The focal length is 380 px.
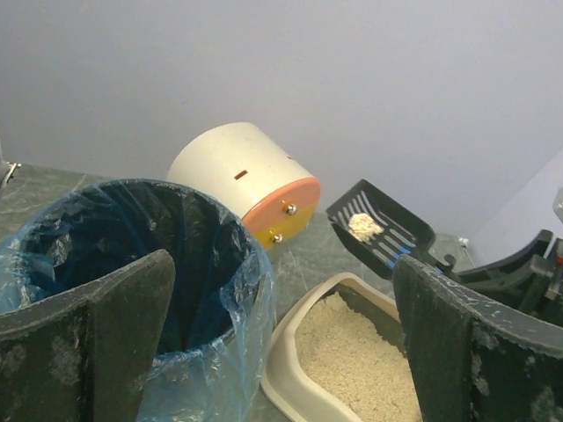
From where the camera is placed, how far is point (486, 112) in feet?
2.620

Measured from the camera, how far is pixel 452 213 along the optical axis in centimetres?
102.8

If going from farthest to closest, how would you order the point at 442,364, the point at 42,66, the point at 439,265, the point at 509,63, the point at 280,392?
the point at 509,63, the point at 42,66, the point at 280,392, the point at 439,265, the point at 442,364

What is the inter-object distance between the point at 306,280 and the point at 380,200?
38.7 centimetres

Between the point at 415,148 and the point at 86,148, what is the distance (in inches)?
27.56

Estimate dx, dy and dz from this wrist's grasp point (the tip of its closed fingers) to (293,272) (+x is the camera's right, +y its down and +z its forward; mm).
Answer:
(26, 112, 660)

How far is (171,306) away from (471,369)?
1.702ft

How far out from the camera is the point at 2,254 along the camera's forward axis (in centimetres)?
35.0

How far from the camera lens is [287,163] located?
0.633 m

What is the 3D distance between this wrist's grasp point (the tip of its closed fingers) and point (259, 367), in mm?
262

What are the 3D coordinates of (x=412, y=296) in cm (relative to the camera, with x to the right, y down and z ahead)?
(4.3, 2.8, 12.4)

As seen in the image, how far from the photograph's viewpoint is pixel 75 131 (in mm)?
744

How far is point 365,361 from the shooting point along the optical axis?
2.297 feet

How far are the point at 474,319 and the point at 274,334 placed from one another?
2.052 ft

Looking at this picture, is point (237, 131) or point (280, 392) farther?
point (237, 131)

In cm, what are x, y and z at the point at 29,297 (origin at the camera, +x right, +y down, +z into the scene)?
(-21.6, 7.4, 33.2)

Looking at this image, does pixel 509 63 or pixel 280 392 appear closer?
pixel 280 392

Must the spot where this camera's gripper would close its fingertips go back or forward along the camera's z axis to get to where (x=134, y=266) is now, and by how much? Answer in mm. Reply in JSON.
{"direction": "back", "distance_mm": 27}

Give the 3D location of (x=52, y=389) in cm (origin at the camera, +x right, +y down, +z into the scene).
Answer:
(-4.6, 3.6, 7.8)

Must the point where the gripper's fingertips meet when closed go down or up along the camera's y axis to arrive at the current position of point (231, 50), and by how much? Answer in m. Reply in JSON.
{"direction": "up", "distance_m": 0.295}

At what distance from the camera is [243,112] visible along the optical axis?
74.9 cm

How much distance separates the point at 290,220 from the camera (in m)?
0.674

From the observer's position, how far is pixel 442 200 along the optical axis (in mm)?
988

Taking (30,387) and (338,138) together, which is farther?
(338,138)

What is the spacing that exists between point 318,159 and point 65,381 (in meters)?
0.795

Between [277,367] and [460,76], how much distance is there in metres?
0.640

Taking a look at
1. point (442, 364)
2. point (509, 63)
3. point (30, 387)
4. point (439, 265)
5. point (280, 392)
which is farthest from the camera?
point (509, 63)
